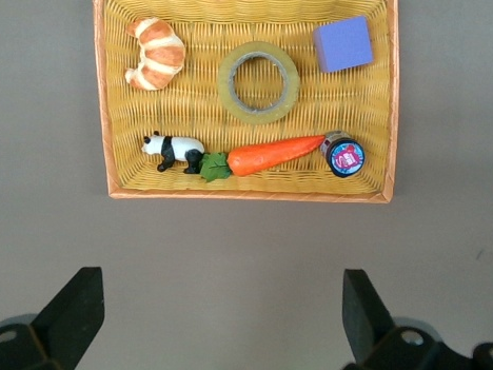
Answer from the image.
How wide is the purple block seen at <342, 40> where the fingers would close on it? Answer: Approx. 6.8 centimeters.
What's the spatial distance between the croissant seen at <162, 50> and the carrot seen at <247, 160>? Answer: Approx. 19.2 centimeters.
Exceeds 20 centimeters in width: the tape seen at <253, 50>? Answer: No.
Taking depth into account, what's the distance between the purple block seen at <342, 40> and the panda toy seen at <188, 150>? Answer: Approx. 25.9 centimeters.
